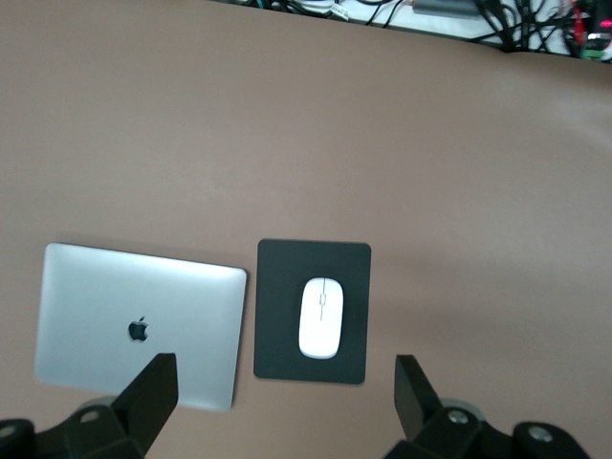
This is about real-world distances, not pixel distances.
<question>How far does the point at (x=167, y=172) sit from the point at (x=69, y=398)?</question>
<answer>14.7 inches</answer>
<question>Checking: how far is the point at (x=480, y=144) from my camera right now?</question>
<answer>20.5 inches</answer>
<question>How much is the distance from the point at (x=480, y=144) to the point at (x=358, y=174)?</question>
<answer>7.0 inches</answer>
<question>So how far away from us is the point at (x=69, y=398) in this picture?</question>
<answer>21.9 inches</answer>
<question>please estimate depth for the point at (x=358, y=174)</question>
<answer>20.8 inches</answer>
